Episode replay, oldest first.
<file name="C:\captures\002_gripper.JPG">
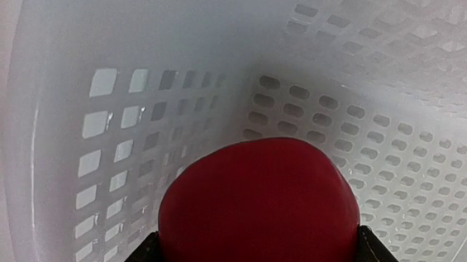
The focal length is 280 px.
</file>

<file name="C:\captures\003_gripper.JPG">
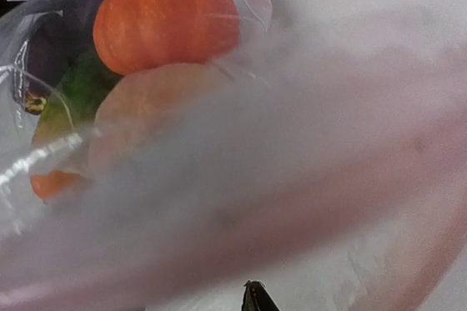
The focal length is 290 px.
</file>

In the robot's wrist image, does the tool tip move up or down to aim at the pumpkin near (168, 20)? I'd say up.
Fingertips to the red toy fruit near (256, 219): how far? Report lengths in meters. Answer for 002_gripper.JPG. Around 0.021m, I'd say.
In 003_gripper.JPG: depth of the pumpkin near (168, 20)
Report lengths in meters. The depth is 0.145m.
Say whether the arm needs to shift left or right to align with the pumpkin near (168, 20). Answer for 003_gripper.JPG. I'm going with left.
